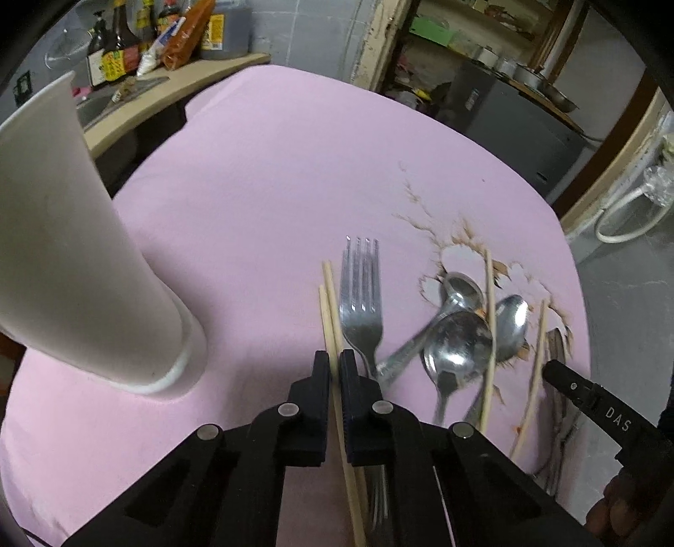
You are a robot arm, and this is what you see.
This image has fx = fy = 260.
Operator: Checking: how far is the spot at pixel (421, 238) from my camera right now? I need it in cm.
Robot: roughly 18.6 centimetres
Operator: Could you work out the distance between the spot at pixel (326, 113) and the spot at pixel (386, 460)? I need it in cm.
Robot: roughly 28.1 centimetres
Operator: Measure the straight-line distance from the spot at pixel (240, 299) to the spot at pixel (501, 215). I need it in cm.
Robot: roughly 26.6 centimetres
